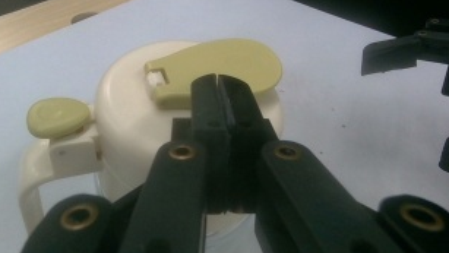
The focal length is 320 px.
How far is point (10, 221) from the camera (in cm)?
18.9
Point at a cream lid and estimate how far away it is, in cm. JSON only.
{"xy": [125, 104], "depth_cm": 11.6}
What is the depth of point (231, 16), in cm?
42.7
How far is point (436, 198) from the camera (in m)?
0.24
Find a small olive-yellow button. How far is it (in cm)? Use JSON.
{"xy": [59, 117], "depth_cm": 11.1}
